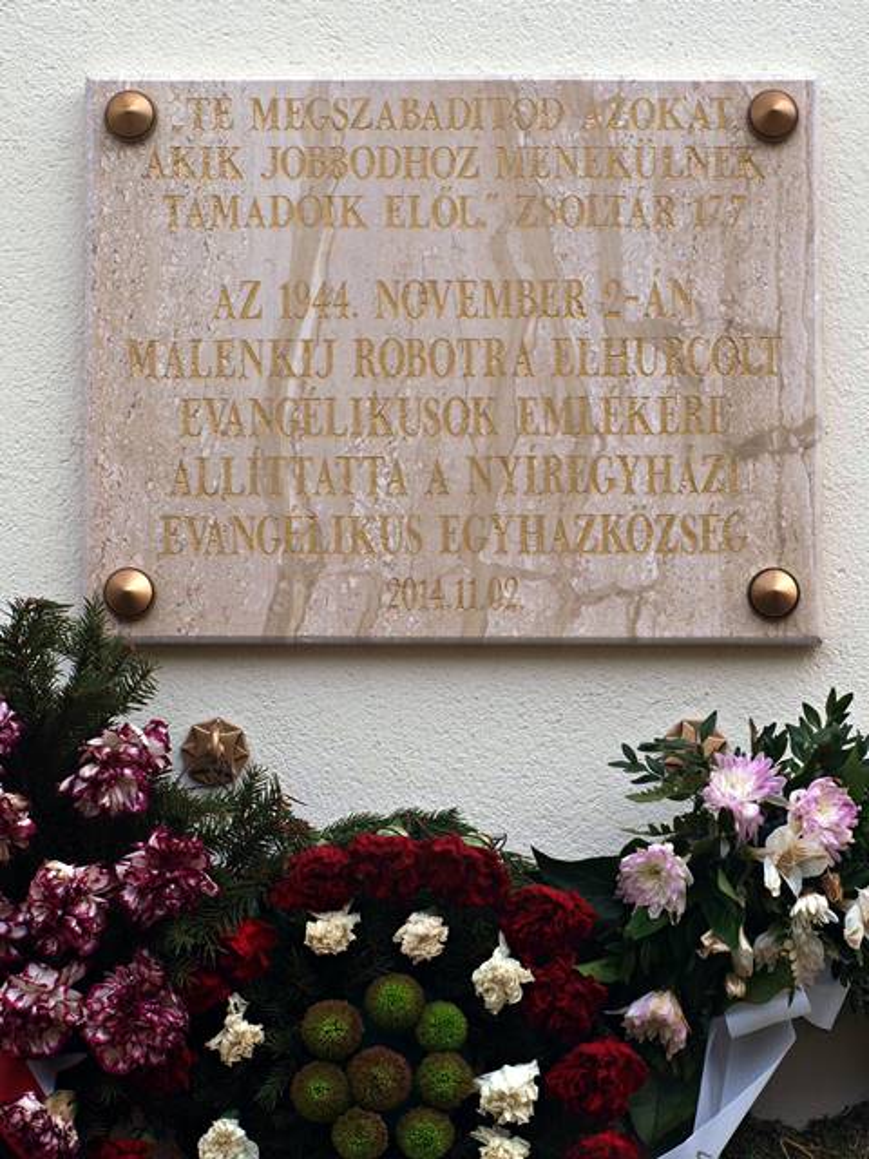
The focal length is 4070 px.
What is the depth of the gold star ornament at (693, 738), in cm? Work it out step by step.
Edge pixels: (666, 738), (725, 738)
Real size ≈ 4.9 cm
Apparent size = 725 - 666 = 59 px
Distance = focal length * real size / apparent size = 4070 * 4.9 / 59 = 338.0 cm
